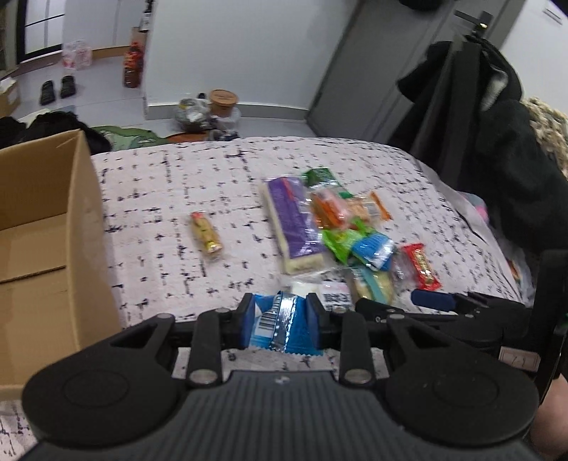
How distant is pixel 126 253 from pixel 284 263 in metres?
0.159

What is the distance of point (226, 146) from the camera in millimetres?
344

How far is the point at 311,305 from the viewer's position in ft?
0.428

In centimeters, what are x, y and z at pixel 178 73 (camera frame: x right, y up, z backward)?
(-48.5, 77.2, -100.4)

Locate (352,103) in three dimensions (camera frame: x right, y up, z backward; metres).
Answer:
(0.356, 0.676, -1.182)

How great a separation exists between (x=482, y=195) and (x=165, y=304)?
1.917ft

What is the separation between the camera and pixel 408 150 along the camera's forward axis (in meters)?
0.654

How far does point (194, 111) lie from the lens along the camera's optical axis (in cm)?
101.2

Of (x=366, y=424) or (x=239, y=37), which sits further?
(x=239, y=37)

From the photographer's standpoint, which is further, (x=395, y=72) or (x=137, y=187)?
(x=395, y=72)

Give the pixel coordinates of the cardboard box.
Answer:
(43, 227)

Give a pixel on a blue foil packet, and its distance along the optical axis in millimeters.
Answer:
[279,328], 136 millimeters

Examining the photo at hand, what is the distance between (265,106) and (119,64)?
49.75 inches

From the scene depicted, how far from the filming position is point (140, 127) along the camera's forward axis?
40.72 inches

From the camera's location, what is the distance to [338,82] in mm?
1224

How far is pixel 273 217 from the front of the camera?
11.14 inches

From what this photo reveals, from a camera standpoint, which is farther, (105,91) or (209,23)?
(105,91)

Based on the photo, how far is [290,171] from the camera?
0.359 m

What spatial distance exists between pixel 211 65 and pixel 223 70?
0.069 meters
